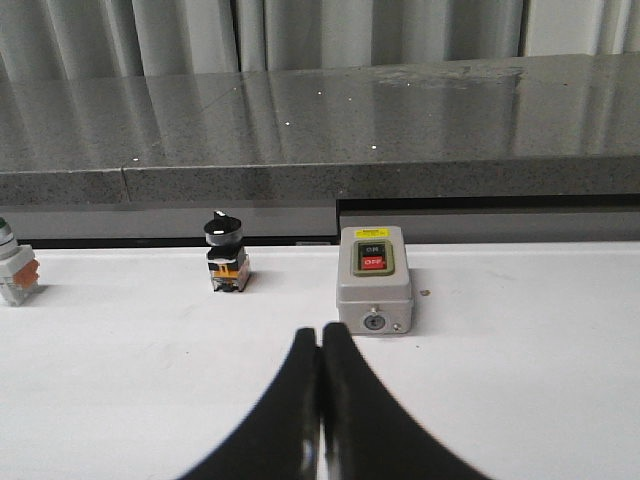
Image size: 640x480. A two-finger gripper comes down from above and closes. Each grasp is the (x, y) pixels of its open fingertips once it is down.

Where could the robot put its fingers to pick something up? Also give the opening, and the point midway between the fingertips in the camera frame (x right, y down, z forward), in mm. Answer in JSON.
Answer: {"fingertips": [[327, 281], [418, 281]], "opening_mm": 78, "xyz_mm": [49, 46, 428]}

